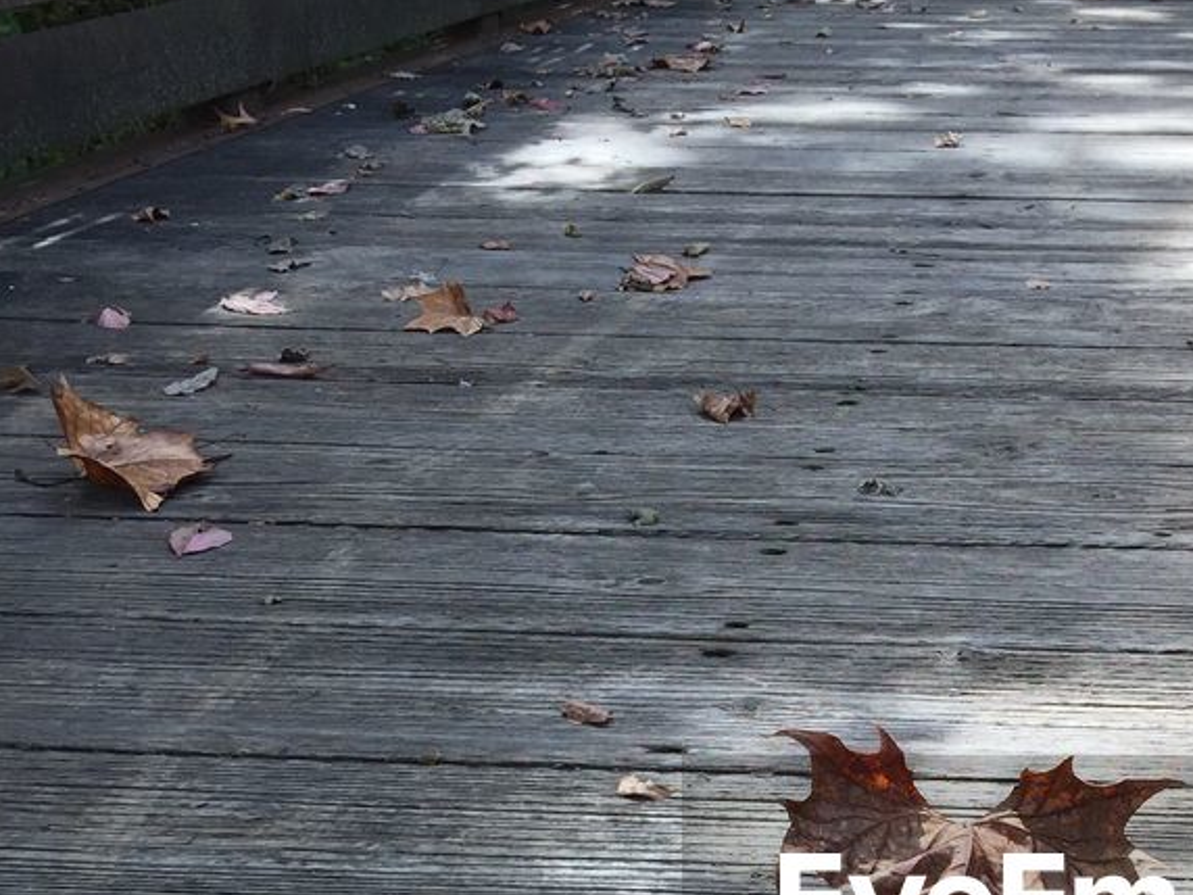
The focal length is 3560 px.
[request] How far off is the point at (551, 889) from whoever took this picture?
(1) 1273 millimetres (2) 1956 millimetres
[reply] 1
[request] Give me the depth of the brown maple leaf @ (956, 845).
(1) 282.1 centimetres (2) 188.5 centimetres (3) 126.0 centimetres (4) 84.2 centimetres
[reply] 3
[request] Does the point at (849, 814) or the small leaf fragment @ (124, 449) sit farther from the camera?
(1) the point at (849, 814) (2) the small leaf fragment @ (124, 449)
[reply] 2
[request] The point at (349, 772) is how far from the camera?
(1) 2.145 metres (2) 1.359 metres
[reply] 2
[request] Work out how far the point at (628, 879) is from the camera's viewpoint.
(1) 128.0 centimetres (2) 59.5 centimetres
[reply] 1
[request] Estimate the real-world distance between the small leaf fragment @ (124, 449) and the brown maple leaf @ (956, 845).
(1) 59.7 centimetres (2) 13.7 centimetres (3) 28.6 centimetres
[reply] 1
